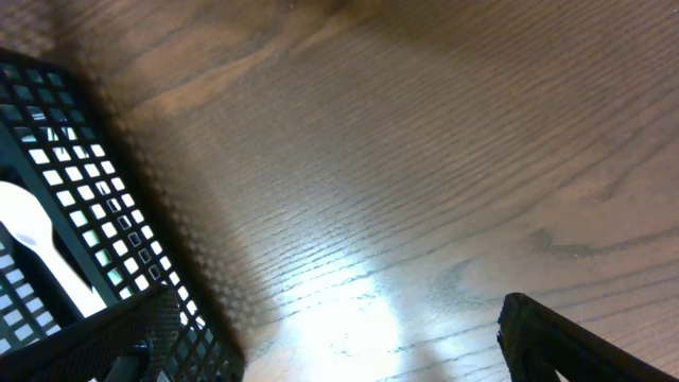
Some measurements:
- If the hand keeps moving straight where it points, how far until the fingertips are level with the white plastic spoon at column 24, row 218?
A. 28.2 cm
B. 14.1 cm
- B
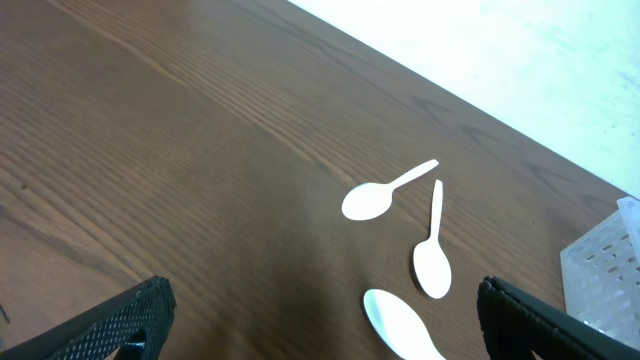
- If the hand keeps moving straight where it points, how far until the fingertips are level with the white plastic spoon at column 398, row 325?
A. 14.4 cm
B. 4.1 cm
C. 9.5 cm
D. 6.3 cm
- C
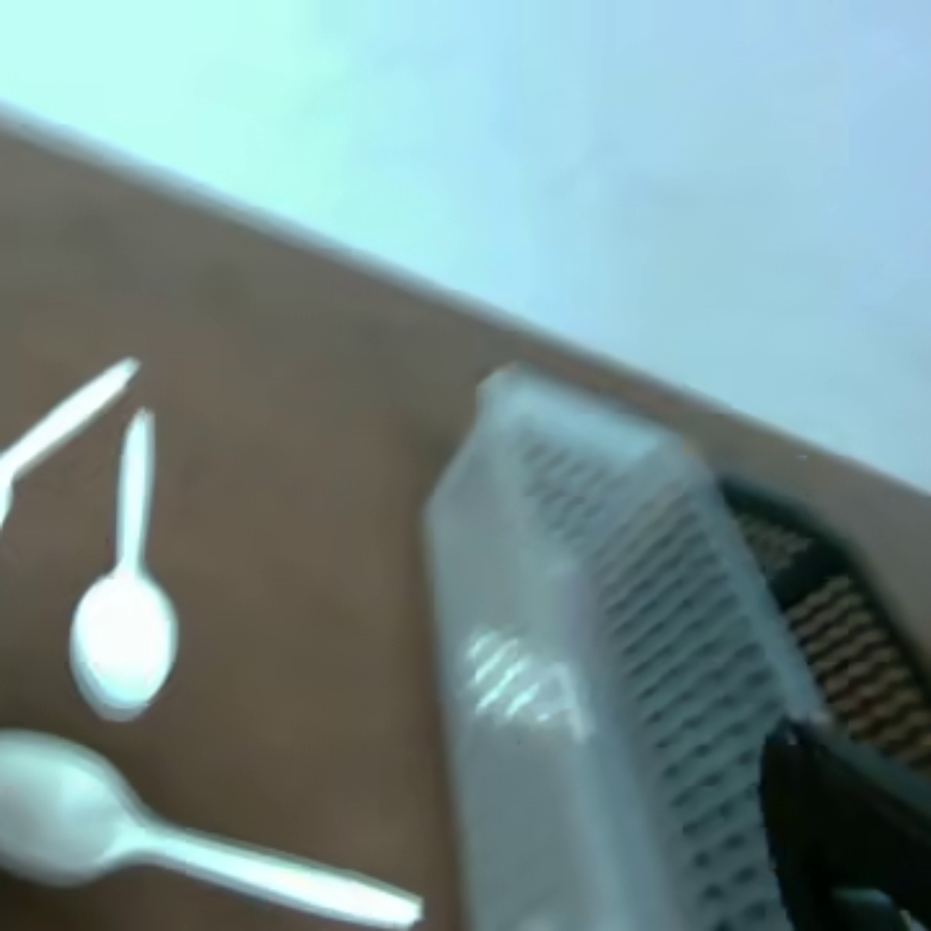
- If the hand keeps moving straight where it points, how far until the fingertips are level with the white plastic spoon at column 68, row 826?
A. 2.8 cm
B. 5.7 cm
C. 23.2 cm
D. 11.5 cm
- D
